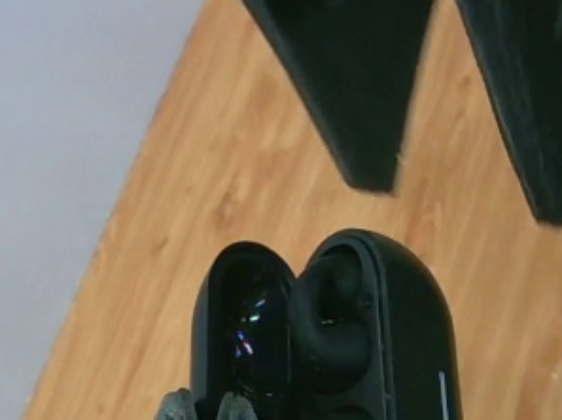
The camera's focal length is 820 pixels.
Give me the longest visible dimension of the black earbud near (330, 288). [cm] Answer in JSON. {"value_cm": 2.6}
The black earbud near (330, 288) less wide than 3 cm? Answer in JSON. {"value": true}
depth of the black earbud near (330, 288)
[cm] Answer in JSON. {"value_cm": 15.3}
